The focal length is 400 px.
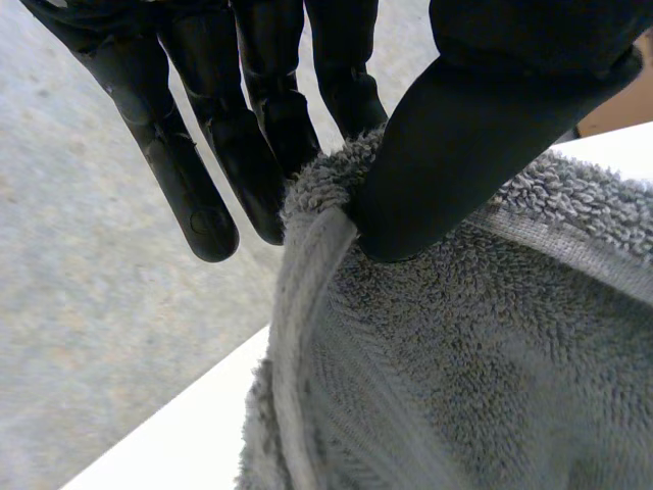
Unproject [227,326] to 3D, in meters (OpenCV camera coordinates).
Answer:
(-0.176, 0.136, 0.700)

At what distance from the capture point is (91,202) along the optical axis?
597mm

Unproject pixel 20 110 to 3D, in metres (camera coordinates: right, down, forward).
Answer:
(-0.428, -0.192, 0.554)

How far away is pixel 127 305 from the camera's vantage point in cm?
61.8

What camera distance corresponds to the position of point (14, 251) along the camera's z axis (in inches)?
21.51

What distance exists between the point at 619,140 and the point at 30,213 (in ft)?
3.24

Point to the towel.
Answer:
(469, 357)

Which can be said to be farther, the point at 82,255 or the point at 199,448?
the point at 82,255

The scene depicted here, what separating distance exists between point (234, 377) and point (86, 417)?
0.22 m

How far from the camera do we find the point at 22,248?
551mm

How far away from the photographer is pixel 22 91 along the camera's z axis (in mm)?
556

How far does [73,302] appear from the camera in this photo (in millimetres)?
581

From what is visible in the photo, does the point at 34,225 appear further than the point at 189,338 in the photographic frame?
No

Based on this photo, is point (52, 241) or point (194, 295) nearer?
point (52, 241)

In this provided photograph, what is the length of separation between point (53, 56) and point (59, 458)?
1.897 ft

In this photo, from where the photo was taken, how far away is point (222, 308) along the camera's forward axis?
0.70 m

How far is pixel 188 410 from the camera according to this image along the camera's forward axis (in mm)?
589

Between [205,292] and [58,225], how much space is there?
237mm
